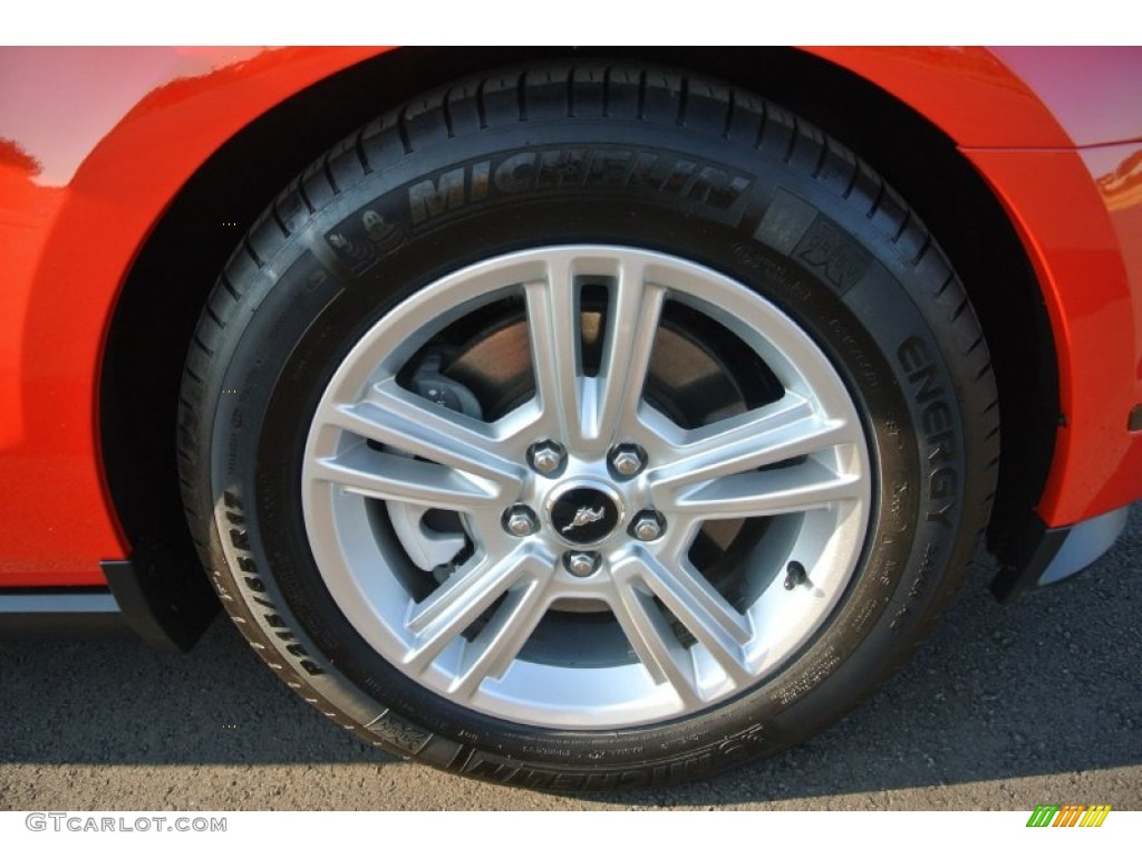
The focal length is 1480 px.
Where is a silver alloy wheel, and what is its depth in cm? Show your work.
Location: (635, 584)
Opposite edges: (306, 502), (868, 497)
Apparent size = √((868 - 306)² + (502 - 497)²) = 562 px
Actual size ≈ 47.2 cm
Depth = focal length · actual size / apparent size = 1480 · 47.2 / 562 = 124.3 cm
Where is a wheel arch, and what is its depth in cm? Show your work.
Location: (415, 68)
Opposite edges: (127, 281), (1010, 227)
Apparent size = √((1010 - 127)² + (281 - 227)²) = 885 px
Actual size ≈ 73.5 cm
Depth = focal length · actual size / apparent size = 1480 · 73.5 / 885 = 122.9 cm
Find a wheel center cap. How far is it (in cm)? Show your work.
Location: (583, 512)
Opposite edges: (548, 514), (621, 511)
Apparent size = √((621 - 548)² + (514 - 511)²) = 73 px
Actual size ≈ 6.2 cm
Depth = focal length · actual size / apparent size = 1480 · 6.2 / 73 = 125.7 cm
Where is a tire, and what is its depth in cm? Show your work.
Location: (584, 432)
Opposite edges: (180, 443), (996, 415)
Apparent size = √((996 - 180)² + (443 - 415)²) = 816 px
Actual size ≈ 67.4 cm
Depth = focal length · actual size / apparent size = 1480 · 67.4 / 816 = 122.2 cm
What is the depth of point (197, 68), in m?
1.090
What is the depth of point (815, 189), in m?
1.141
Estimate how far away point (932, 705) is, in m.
1.426
